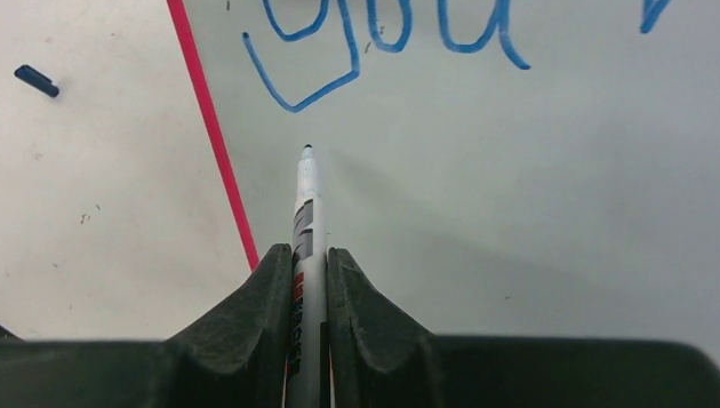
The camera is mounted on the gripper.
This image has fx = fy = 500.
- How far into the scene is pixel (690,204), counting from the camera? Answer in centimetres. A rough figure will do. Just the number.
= 22
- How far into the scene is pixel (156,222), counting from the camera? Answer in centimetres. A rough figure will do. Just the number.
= 39
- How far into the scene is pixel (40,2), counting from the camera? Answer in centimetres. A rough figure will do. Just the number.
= 46
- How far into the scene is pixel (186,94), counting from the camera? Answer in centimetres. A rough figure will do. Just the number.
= 41
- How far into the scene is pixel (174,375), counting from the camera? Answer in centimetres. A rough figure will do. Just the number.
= 3
